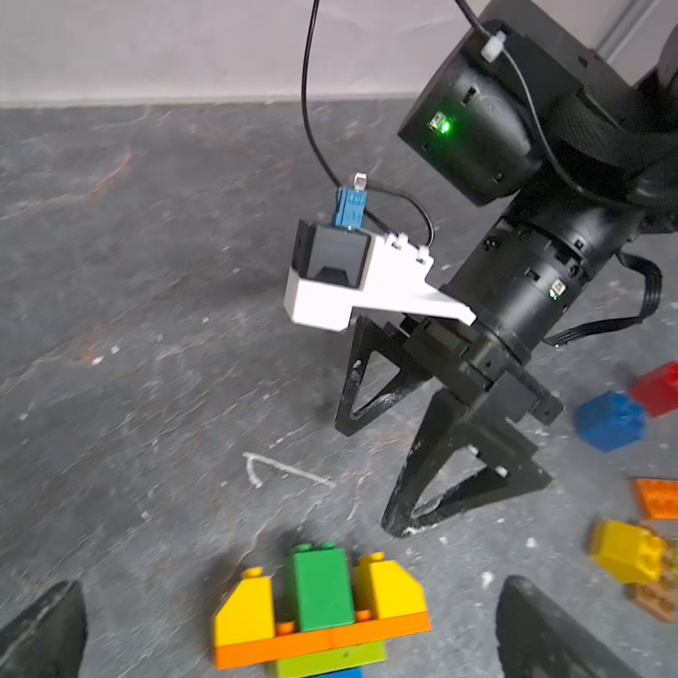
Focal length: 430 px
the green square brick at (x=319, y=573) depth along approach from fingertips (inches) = 4
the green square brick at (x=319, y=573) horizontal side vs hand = right
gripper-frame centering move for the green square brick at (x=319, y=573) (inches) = right 1 and down 5
